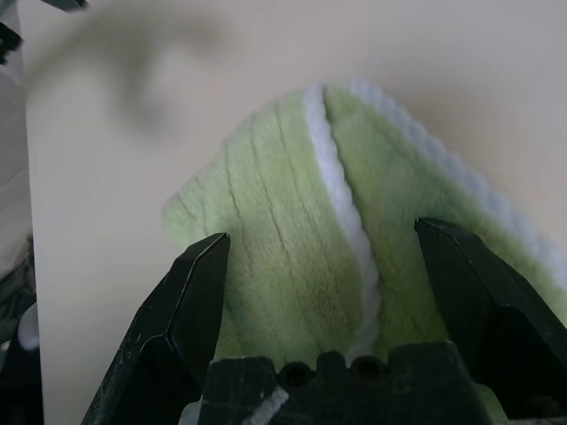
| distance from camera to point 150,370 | 7.5 centimeters. |
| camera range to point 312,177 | 15.9 centimeters. |
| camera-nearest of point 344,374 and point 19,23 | Point 344,374. |
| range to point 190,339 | 8.7 centimeters. |
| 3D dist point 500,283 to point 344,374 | 4.8 centimeters. |
